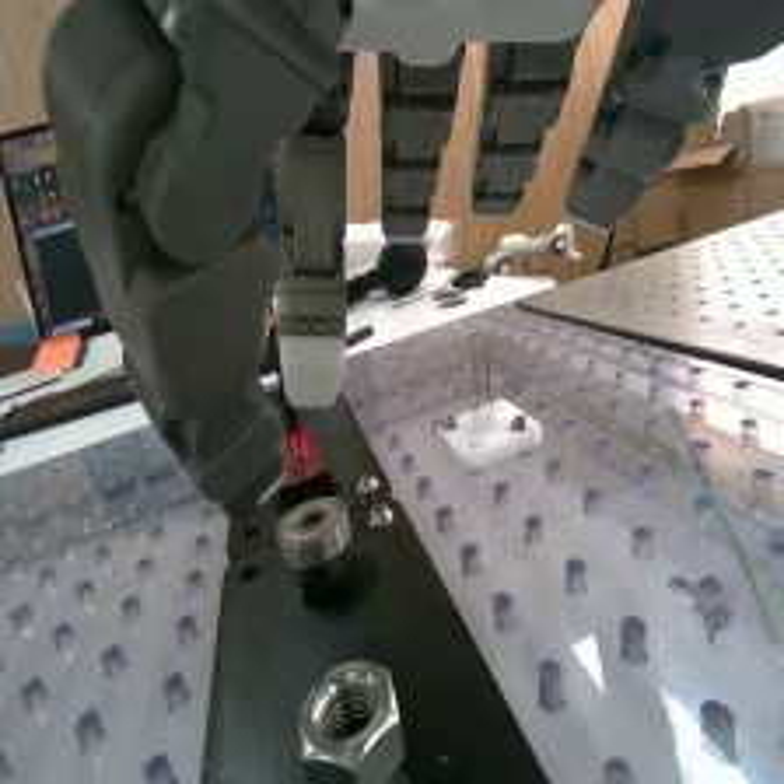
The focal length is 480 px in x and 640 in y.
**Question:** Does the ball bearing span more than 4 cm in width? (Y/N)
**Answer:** N.

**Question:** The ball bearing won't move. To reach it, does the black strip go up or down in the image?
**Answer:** Up.

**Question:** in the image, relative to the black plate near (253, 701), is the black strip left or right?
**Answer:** Right.

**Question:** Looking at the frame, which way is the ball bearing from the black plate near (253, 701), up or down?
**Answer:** Up.

